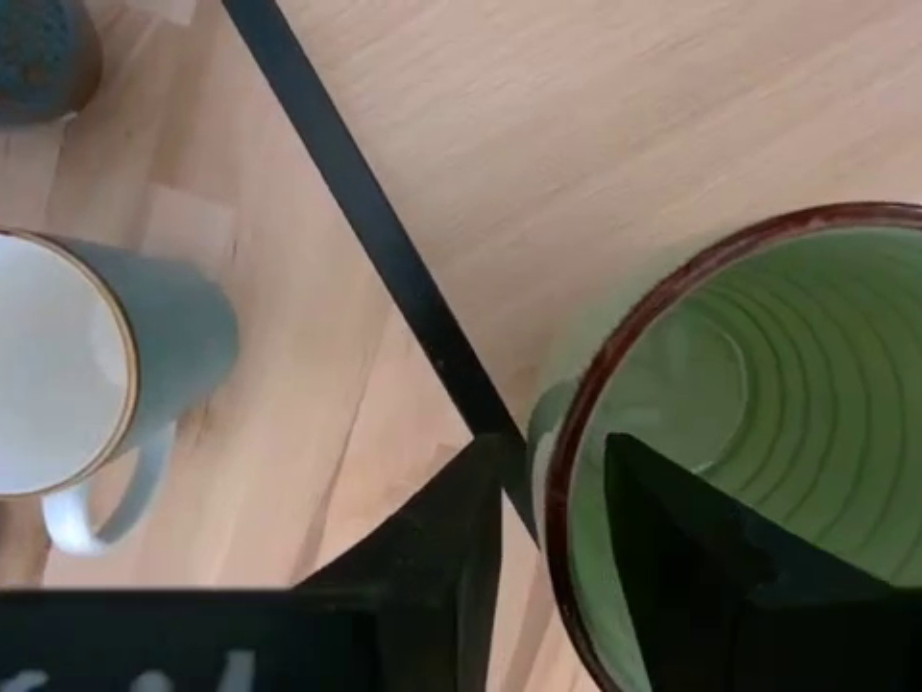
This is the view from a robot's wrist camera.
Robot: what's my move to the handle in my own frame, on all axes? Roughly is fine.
7 inches left, 4 inches down, 5 inches forward
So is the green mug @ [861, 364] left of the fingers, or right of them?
Right
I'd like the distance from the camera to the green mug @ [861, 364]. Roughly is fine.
~5 inches
